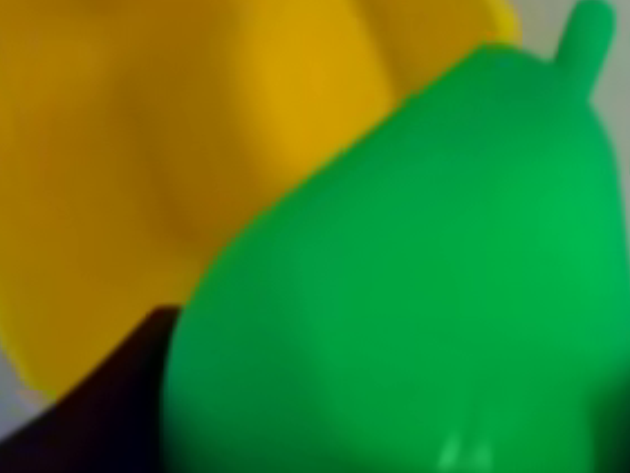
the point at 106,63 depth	0.365 m
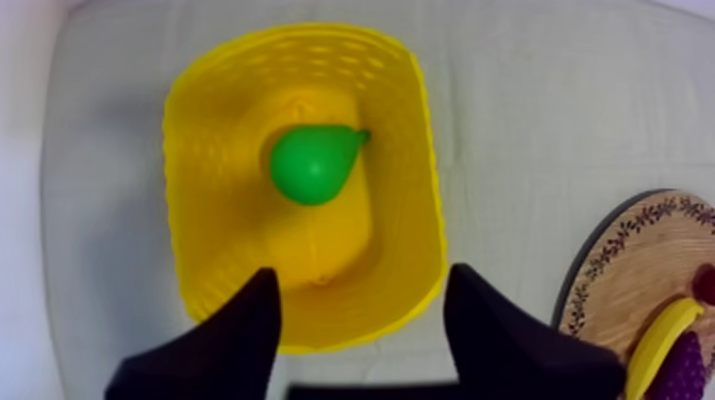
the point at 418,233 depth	0.310 m
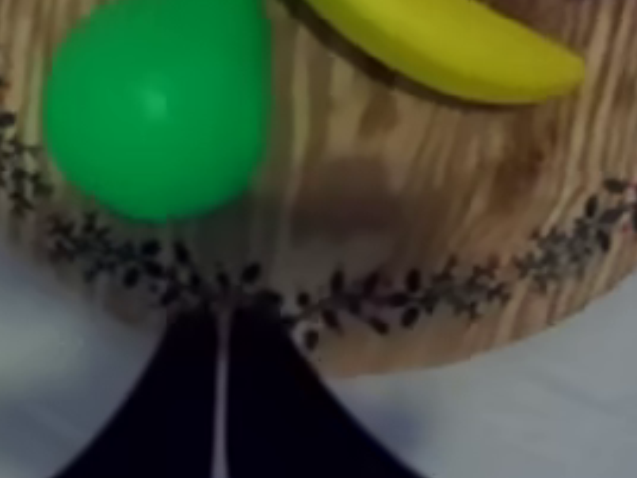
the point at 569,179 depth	0.314 m
